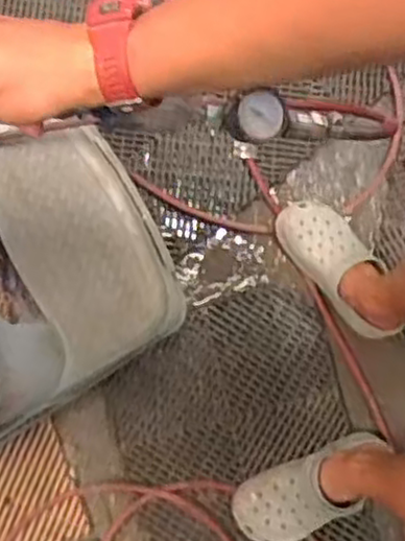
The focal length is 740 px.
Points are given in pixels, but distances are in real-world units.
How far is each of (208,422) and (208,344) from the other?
0.136 metres

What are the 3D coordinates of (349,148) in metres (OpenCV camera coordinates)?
(0.277, -0.233, 1.405)

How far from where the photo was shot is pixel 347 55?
378 mm

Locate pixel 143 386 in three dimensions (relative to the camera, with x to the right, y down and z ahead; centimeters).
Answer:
(-10.7, 20.3, 134.4)

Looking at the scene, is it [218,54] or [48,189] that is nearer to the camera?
[218,54]

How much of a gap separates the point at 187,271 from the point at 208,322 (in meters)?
0.098

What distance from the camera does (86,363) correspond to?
3.495ft

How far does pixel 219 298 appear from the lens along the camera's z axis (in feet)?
4.427

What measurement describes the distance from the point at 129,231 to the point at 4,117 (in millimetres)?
611

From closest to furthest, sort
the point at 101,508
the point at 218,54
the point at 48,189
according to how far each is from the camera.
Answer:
the point at 218,54 → the point at 48,189 → the point at 101,508

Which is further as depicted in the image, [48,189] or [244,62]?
[48,189]

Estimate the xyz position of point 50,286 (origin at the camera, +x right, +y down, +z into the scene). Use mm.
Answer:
(-219, 22, 1063)

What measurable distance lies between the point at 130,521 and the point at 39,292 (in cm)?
49.4

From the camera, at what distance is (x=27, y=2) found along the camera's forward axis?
1.335m

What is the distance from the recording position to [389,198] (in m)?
1.431

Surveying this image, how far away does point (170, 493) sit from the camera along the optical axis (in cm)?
132.2

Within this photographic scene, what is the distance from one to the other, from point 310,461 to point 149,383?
11.78 inches

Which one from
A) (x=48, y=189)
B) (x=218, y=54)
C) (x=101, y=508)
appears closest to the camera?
(x=218, y=54)

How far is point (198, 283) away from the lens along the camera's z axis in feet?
4.424

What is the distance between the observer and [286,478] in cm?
129.2

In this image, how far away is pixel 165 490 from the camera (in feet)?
4.339

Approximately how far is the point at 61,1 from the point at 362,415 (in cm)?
93.7
